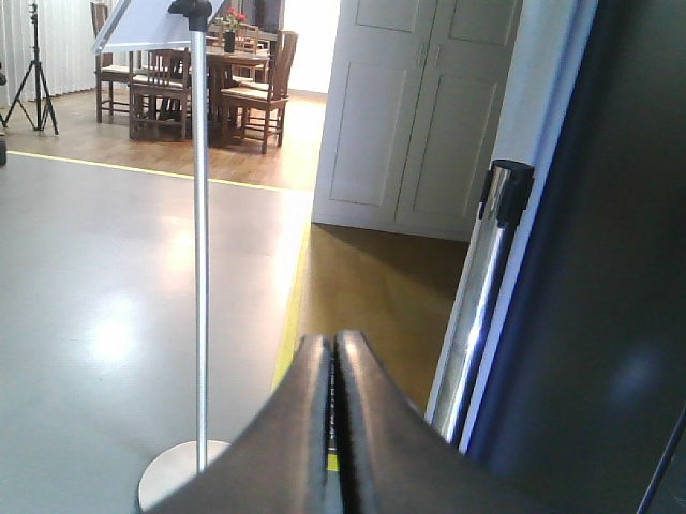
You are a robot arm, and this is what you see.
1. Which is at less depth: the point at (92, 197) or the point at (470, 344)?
The point at (470, 344).
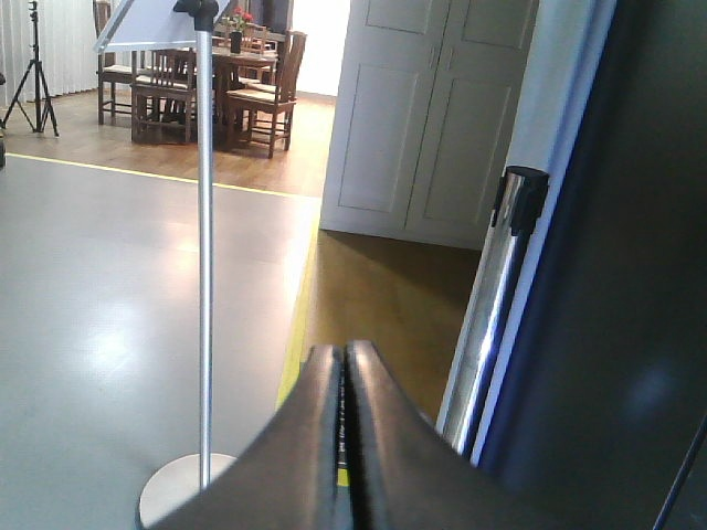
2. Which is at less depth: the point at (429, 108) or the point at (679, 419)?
The point at (679, 419).
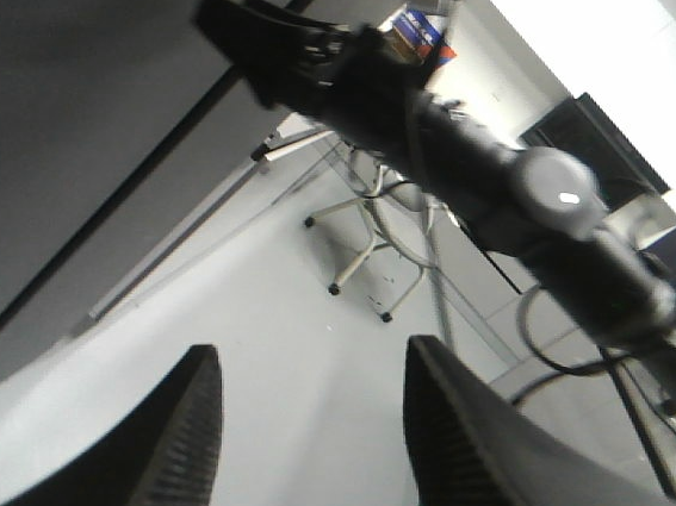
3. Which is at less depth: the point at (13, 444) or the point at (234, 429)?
The point at (13, 444).
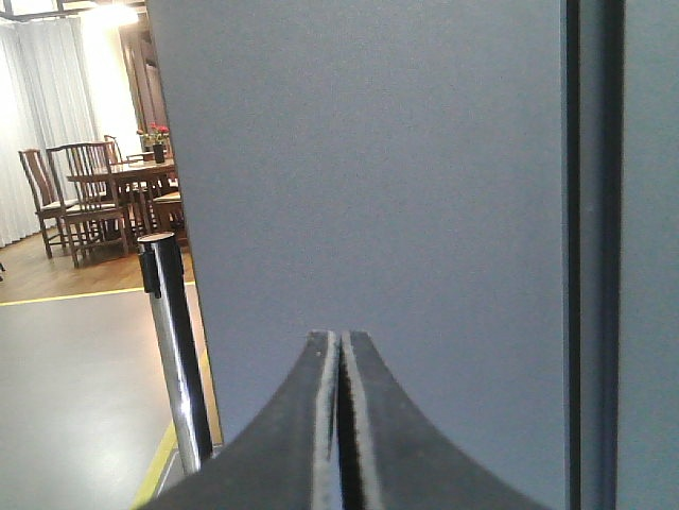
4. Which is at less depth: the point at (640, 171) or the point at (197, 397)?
The point at (640, 171).
